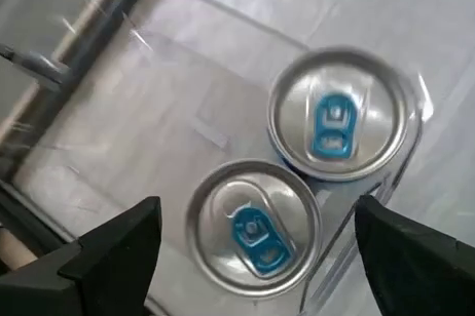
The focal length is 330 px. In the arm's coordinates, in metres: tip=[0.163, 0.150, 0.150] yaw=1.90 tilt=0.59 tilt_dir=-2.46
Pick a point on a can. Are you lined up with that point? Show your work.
Can: at (253, 219)
Spot straight below the gripper: (268, 216)
Offset right in the image: about -0.006 m
Offset up in the image: about -0.001 m
Image right, in the arm's axes = (cos(yaw), sin(yaw)) = (cos(1.90), sin(1.90)) = (-0.323, 0.946)
Image up, in the arm's axes = (-sin(yaw), cos(yaw)) = (-0.946, -0.323)
Move = offset right * image right + offset up * image up = -0.006 * (-0.323, 0.946) + (-0.001) * (-0.946, -0.323) = (0.003, -0.005) m
New position = tip + move = (0.163, 0.150) + (0.003, -0.005) = (0.166, 0.145) m
Length of the move = sqrt(0.003^2 + (-0.005)^2) = 0.006 m
Lined up (within 0.02 m)? 0.006 < 0.02, so yes
